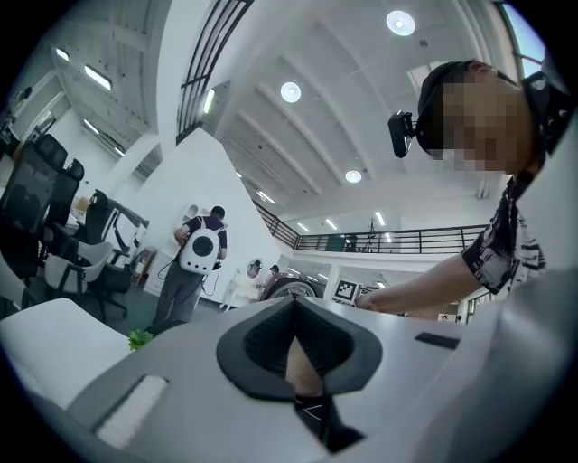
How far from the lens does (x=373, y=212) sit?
584.3 cm

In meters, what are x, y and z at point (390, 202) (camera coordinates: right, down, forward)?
(3.967, -1.104, 4.701)

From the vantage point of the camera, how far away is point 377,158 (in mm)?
4518

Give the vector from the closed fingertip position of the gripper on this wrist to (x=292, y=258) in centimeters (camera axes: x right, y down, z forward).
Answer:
(3.9, 133.7, 645.7)

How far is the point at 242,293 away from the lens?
3030mm

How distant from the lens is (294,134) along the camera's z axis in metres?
5.007

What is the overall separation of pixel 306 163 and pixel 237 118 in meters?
3.785

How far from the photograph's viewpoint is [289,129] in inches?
192.55

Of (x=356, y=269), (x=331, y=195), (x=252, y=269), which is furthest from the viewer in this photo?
(x=331, y=195)

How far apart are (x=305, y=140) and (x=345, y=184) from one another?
2943mm

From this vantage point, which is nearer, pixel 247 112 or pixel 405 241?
pixel 405 241

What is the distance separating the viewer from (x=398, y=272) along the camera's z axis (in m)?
3.461

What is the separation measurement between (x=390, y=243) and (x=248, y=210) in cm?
470.4

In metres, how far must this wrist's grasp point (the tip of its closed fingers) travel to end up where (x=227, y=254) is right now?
3.459

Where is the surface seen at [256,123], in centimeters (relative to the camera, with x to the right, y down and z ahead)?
(-147.5, -458.1, 491.9)

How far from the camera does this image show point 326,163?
5.721 m

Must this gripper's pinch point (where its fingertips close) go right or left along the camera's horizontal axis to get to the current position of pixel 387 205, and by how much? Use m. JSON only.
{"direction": "right", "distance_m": 3.852}

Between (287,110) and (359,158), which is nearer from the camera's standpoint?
(287,110)

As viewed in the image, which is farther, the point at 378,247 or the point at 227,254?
the point at 378,247

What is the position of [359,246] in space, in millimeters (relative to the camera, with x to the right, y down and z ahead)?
(2740, 668, 5094)

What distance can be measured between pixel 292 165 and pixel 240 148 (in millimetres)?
2876

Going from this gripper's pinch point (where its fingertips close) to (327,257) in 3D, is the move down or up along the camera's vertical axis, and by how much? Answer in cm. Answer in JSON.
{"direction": "down", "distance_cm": 103.1}

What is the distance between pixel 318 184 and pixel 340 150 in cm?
235.6

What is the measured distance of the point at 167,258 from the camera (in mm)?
2042

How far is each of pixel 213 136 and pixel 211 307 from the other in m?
6.045

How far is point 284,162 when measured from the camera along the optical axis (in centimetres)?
640.4

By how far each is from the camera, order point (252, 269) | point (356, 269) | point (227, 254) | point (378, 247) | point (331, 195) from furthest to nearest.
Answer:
point (331, 195) → point (356, 269) → point (378, 247) → point (252, 269) → point (227, 254)
